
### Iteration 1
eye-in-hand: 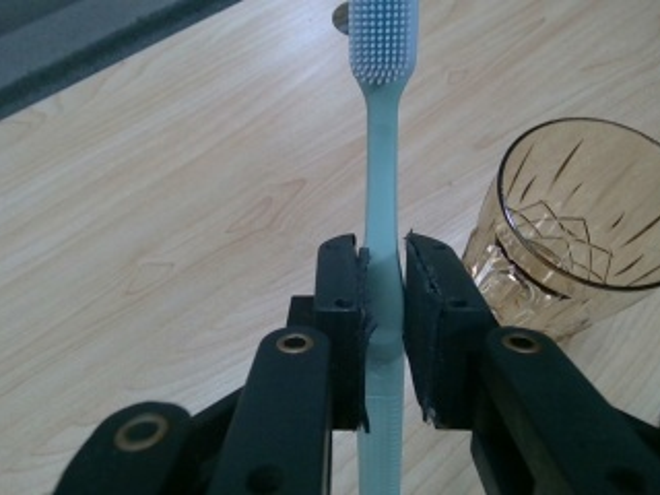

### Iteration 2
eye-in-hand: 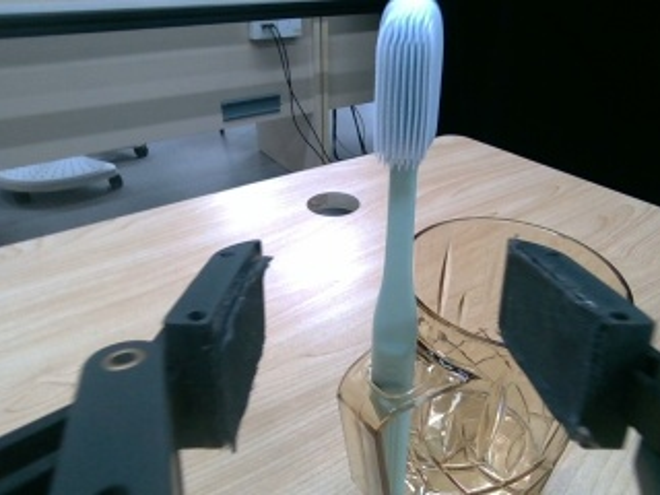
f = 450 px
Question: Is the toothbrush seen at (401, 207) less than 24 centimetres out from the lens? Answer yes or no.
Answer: Yes

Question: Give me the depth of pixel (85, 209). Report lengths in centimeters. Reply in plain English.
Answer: The distance between the lens and pixel (85, 209) is 175.3 centimetres.

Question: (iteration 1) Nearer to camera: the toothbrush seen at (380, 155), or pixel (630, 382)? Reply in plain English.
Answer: Of pixel (630, 382) and the toothbrush seen at (380, 155), the one nearer the lens is the toothbrush seen at (380, 155).

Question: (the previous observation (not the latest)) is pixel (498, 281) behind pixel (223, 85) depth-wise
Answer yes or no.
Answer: No

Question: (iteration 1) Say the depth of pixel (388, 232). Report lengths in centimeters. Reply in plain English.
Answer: The image puts pixel (388, 232) at a depth of 10.1 centimetres.

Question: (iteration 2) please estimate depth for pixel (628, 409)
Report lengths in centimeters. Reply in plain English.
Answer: The camera sees pixel (628, 409) at a depth of 7.1 centimetres.

